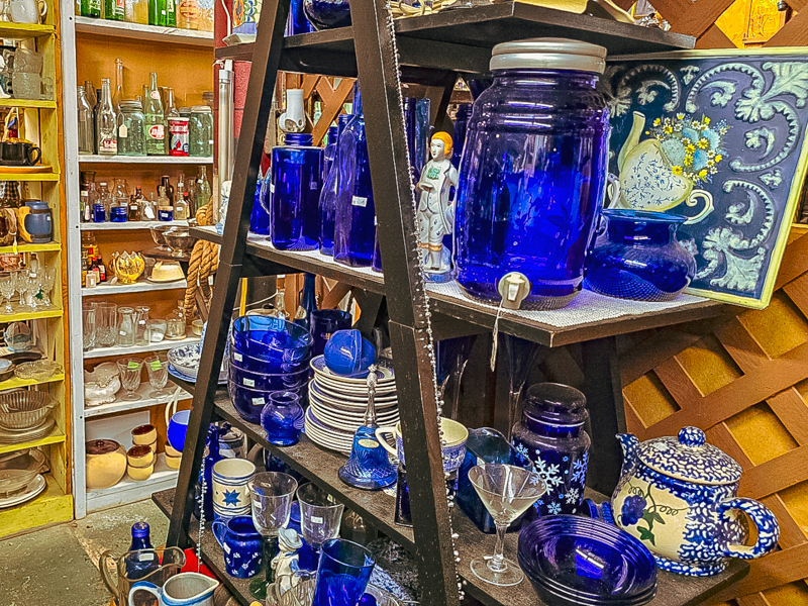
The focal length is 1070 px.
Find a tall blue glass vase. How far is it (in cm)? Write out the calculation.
Location: (355, 195)
Opposite edges: (355, 266), (357, 86)
Size in the image = √((357 − 355)² + (266 − 86)²) = 180 px
Real size ≈ 26.4 cm
Depth = focal length × real size ÷ size in the image = 1070 × 26.4 ÷ 180 = 156.9 cm
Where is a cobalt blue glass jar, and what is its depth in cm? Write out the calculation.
Location: (532, 174)
Opposite edges: (510, 307), (554, 38)
Size in the image = √((554 − 510)² + (307 − 38)²) = 273 px
Real size ≈ 32.7 cm
Depth = focal length × real size ÷ size in the image = 1070 × 32.7 ÷ 273 = 128.2 cm
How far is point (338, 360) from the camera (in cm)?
170.3
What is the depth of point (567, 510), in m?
1.464
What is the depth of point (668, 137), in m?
1.448
